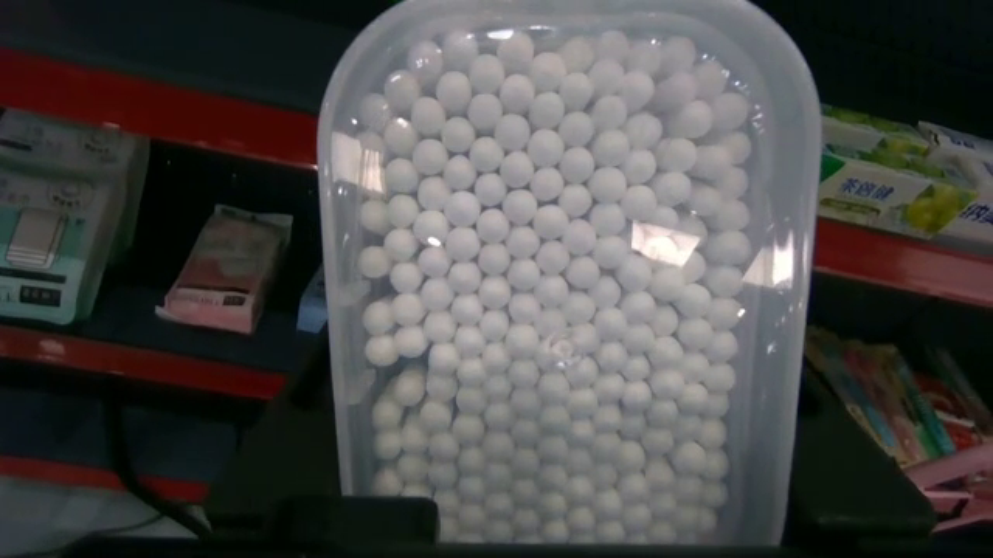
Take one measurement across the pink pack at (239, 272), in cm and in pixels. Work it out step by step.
Actual span ≈ 12.3 cm
Edges: (191, 253), (270, 284)
Apparent span = √((270 - 191)² + (284 - 253)²) = 85 px
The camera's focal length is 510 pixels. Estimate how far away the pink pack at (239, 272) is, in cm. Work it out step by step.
Depth = focal length × actual span / apparent span = 510 × 12.3 / 85 = 73.8 cm
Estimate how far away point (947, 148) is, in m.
0.401
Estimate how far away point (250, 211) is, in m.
0.819
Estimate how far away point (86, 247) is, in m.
0.657
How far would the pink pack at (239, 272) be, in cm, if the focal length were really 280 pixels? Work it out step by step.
Depth = focal length × actual span / apparent span = 280 × 12.3 / 85 = 40.5 cm
